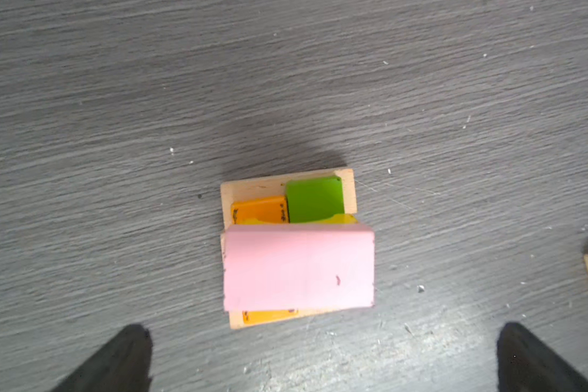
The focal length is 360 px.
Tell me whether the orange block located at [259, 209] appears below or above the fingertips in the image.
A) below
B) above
B
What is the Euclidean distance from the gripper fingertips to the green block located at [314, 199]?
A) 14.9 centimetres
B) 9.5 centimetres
B
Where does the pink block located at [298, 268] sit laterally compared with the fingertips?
Left 0.6 centimetres.
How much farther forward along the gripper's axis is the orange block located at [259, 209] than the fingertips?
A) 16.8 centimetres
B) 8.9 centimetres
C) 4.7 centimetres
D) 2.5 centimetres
B
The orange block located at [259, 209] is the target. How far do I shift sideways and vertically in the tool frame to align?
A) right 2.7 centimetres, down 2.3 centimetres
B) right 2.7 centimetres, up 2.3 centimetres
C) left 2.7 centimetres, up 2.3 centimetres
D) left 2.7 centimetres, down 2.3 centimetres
D
